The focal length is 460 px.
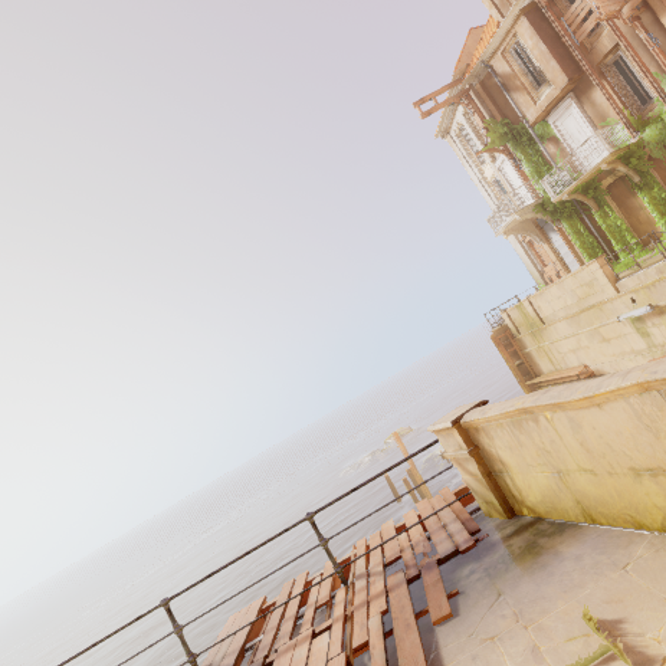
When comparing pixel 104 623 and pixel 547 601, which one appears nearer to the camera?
pixel 547 601

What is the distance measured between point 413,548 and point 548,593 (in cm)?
237

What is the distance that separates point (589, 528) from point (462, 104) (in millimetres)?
25875

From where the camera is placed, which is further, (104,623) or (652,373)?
(104,623)

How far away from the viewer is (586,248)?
893 inches

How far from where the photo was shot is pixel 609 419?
10.5ft

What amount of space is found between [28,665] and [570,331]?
8574 centimetres

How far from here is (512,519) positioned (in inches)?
188

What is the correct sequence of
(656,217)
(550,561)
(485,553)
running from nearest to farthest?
(550,561)
(485,553)
(656,217)

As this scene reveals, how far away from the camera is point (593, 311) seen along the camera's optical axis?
18.1 m

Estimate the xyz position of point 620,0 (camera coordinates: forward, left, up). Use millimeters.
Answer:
(16983, -10999, 12647)

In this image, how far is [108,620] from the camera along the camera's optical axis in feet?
213

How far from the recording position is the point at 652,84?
17.4m

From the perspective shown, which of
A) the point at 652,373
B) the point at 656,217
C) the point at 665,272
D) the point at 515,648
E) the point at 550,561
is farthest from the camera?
the point at 656,217

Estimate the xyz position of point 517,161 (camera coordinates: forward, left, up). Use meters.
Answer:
(24.12, -9.92, 9.15)

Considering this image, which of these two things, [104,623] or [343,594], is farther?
[104,623]

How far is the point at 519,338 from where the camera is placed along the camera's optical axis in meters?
24.0

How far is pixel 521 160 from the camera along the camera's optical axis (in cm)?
2410

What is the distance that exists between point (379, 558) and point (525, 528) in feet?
6.32

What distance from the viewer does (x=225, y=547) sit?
224 feet

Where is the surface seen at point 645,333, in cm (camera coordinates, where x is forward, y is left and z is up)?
(1625, -1146, 0)

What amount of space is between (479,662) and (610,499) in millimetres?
1574

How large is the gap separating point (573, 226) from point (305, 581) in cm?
2257
